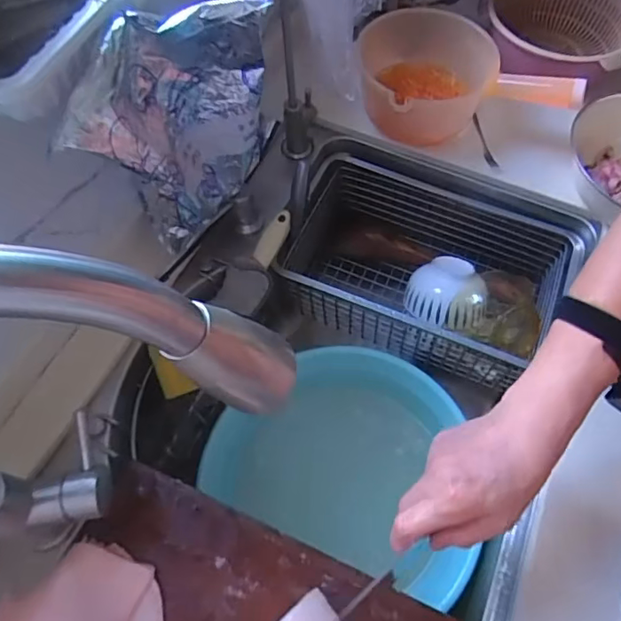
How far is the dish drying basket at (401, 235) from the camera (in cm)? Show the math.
Edges: (292, 232), (548, 324)
Real size ≈ 38.4 cm
Apparent size = √((548 - 292)² + (324 - 232)²) = 272 px
Focal length ≈ 540 px
Depth = focal length × real size / apparent size = 540 × 38.4 / 272 = 76.2 cm
